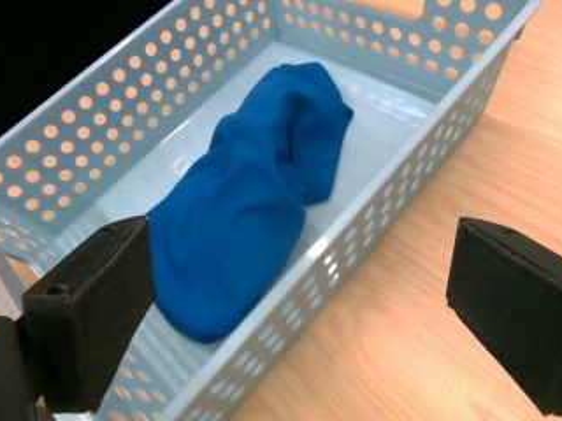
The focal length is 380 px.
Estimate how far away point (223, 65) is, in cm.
32.6
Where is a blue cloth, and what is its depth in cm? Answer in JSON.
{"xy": [227, 218], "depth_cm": 21.3}
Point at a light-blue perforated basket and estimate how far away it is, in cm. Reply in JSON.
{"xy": [95, 155], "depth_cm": 28.3}
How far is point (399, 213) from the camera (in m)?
0.232
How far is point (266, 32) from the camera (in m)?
0.341
